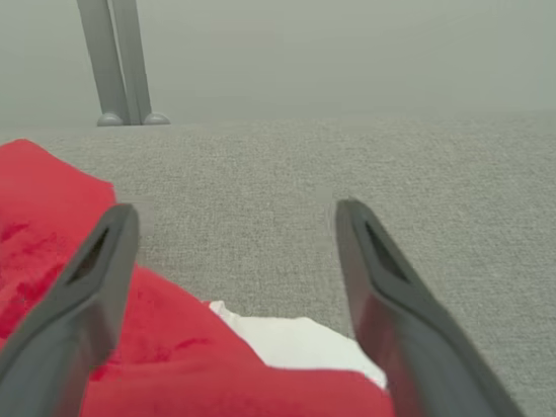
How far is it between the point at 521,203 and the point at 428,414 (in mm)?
276

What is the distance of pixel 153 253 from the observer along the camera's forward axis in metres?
0.266

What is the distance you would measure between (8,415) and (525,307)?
23.6cm

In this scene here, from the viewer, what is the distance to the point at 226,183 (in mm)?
326

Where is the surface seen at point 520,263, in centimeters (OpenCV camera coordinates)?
(12.2, 2.7, 27.1)

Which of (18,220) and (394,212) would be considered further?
(394,212)

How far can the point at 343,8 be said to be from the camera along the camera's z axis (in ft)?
2.077

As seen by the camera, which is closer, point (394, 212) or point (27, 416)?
point (27, 416)

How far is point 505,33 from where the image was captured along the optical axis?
66.9 centimetres

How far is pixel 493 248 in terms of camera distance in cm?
27.9

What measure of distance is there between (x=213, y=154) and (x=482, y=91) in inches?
19.49

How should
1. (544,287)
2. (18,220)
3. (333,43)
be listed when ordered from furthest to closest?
(333,43) > (544,287) > (18,220)

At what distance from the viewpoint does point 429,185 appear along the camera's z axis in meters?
0.329

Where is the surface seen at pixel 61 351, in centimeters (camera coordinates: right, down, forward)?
(-3.2, 2.1, 7.3)

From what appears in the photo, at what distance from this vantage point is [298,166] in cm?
34.7

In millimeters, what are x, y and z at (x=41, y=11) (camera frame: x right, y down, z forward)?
(-312, -261, 614)

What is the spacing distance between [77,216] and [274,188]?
13.6cm

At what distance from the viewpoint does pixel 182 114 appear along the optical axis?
2.325ft

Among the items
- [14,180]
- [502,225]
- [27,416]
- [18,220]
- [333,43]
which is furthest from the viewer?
[333,43]

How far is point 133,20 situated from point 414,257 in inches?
20.32

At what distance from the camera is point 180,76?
0.673 m

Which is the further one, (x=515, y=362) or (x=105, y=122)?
(x=105, y=122)

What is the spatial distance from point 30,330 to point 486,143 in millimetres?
366
